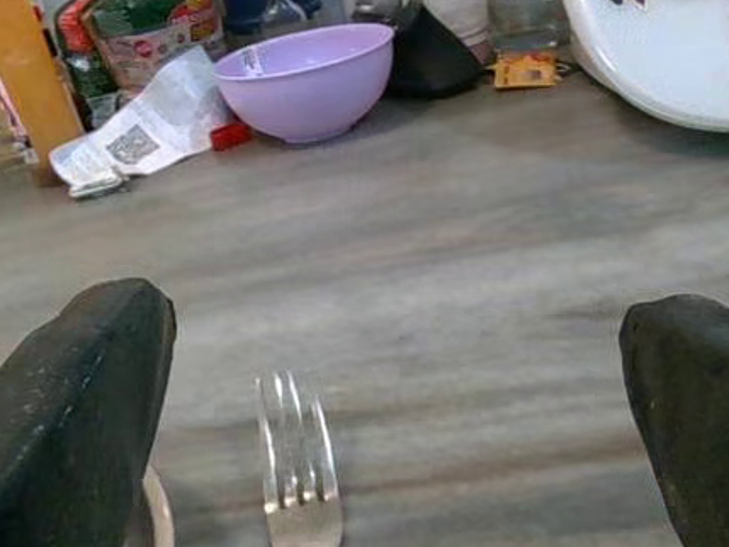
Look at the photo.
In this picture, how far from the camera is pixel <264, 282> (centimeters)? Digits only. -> 34.2
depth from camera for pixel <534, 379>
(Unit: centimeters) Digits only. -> 24.6
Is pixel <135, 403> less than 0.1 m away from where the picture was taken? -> Yes
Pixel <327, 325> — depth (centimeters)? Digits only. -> 29.8
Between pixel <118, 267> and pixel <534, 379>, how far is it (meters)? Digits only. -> 0.251
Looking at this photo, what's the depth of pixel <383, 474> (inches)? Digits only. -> 8.6
